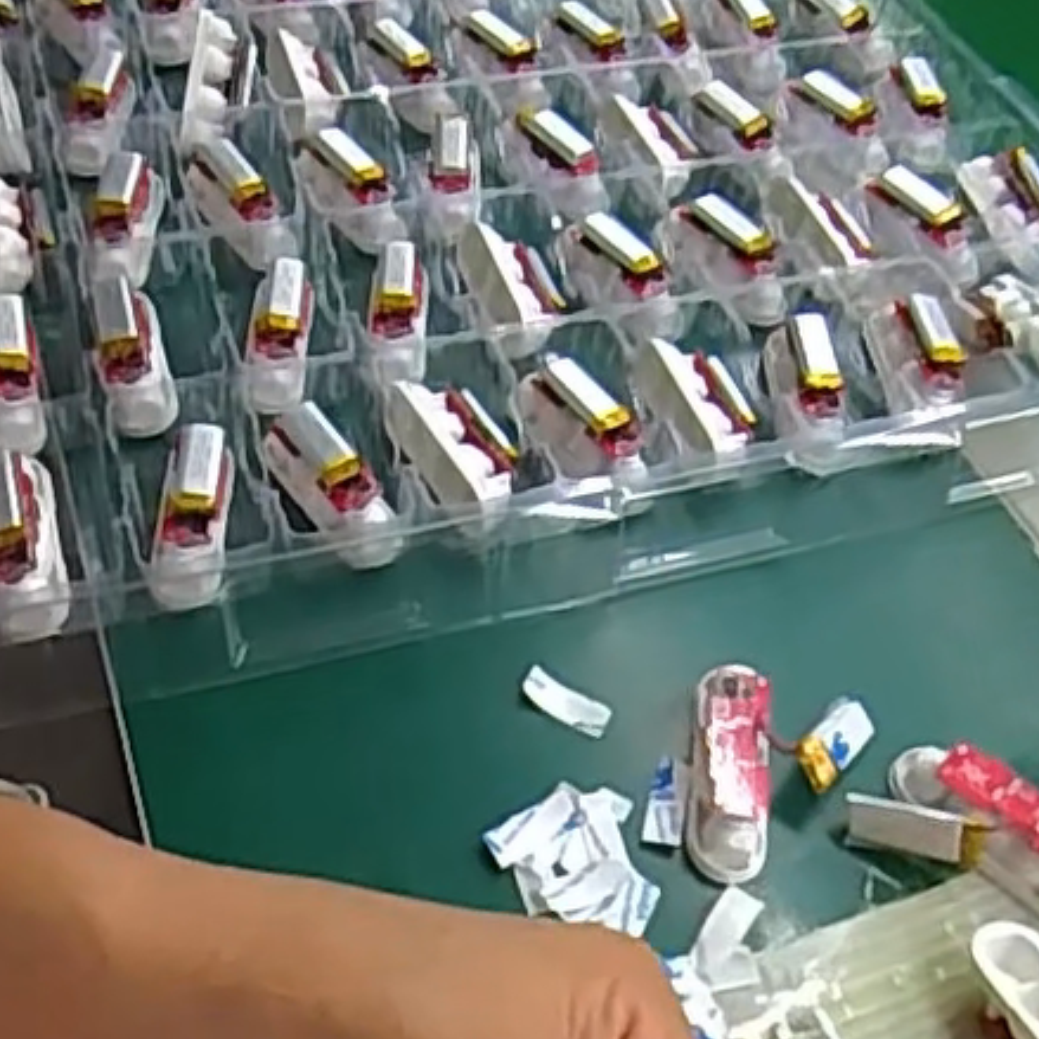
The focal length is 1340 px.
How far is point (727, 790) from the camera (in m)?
0.36
